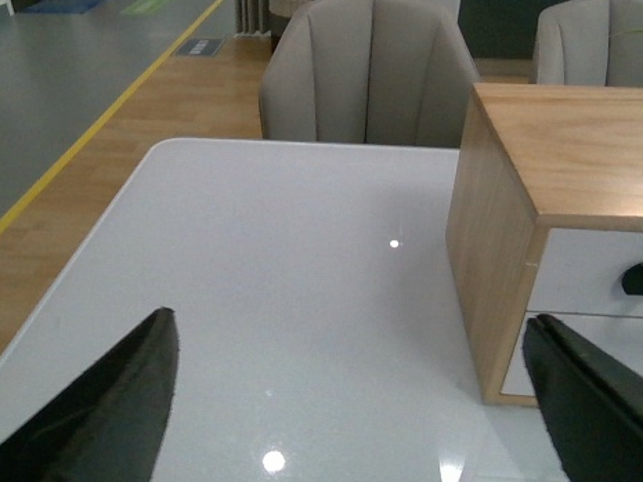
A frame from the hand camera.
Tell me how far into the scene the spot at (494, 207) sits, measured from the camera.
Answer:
49.2 cm.
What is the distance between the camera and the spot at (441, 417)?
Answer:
50.7 cm.
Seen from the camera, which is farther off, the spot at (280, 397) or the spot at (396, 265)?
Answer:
The spot at (396, 265).
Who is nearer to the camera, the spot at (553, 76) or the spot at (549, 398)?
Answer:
The spot at (549, 398).
